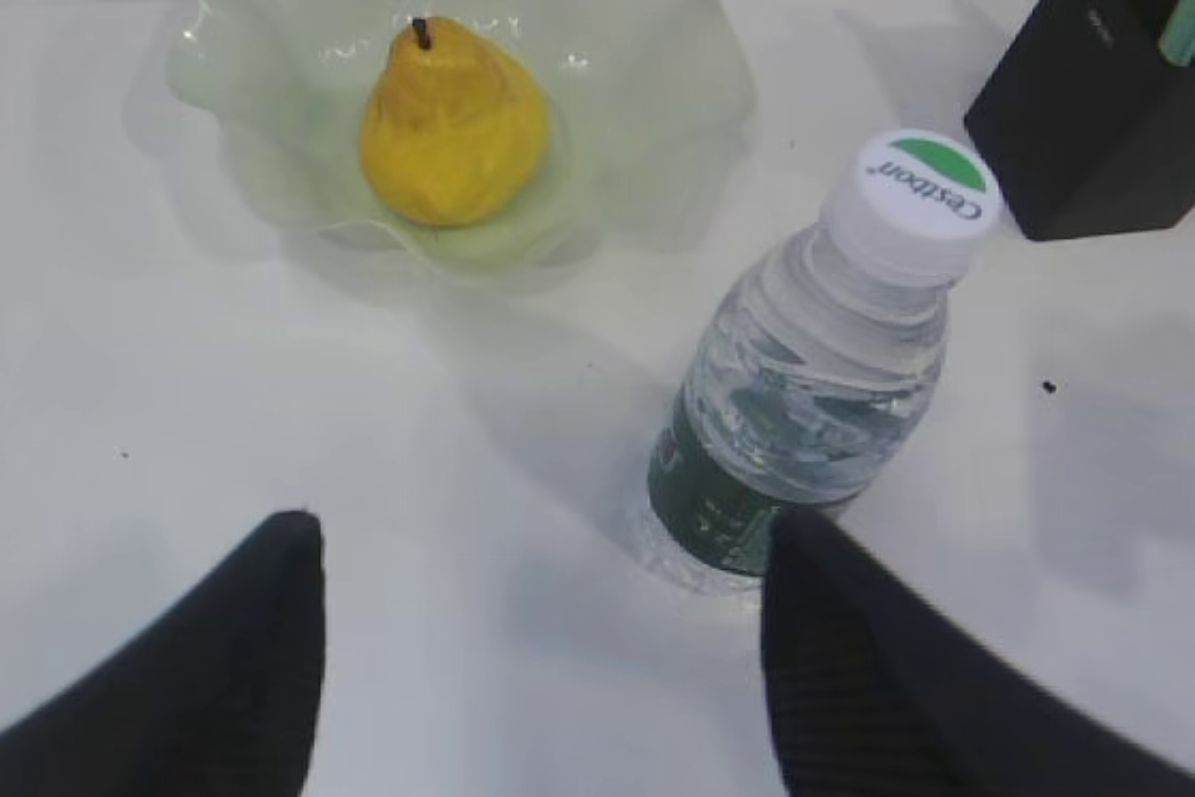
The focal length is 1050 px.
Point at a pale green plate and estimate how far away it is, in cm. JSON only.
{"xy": [621, 30], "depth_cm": 45.5}
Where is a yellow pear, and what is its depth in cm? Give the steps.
Location: (454, 122)
Endpoints: (408, 218), (494, 46)
Apparent span = √((494 - 408)² + (218 - 46)²) = 192 px
Actual span ≈ 7.0 cm
Distance from the camera = focal length × actual span / apparent span = 1050 × 7.0 / 192 = 38.3 cm
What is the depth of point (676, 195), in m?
0.395
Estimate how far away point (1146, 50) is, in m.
0.375
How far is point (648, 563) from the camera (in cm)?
34.9
